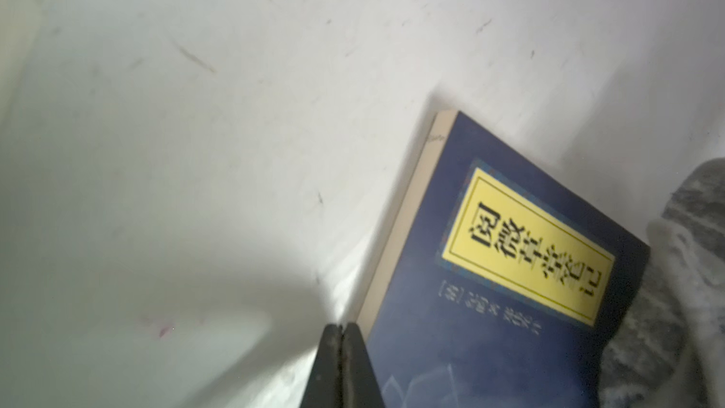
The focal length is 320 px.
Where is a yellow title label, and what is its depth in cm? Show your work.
Position in the image: (510, 243)
Endpoints: (514, 290), (549, 214)
Apparent size = sqrt((549 - 514)**2 + (290 - 214)**2) = 84 px
Real size ~ 2.9 cm
Depth = focal length * real size / apparent size = 320 * 2.9 / 84 = 11.0 cm
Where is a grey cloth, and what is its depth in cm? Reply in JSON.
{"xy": [706, 358], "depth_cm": 10.1}
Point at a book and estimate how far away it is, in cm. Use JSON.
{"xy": [507, 277], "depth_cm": 11.1}
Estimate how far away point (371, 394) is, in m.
0.068
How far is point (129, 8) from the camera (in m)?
0.076
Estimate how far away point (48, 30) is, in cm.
7.0
